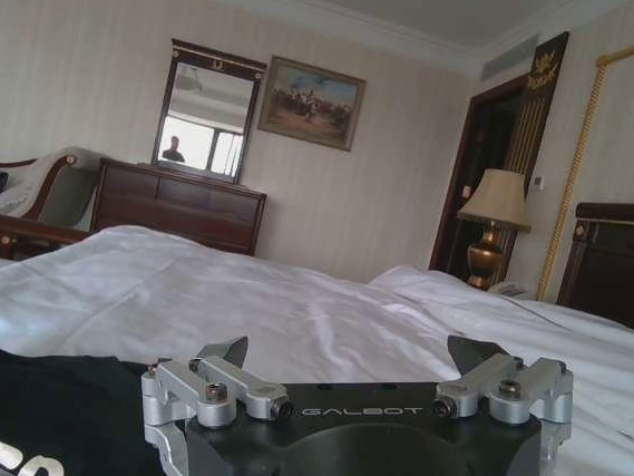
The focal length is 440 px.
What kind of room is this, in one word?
Bedroom

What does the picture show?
A gripper is held over a bed with white bedding and a piece of black fabric on it, with a lamp, a mirror, a framed painting and dark wooden furniture beyond.

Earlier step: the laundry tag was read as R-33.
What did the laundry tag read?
It read R-33.

Work out how far the point at (535, 105) is from the point at (586, 172). Measure in meters. A rough figure will do. Digits only.
0.7

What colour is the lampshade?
The lampshade is beige.

Checking: how far is the black T-shirt at (50, 421) from the point at (148, 0), in meters? A rough figure will do. Digits only.
3.8

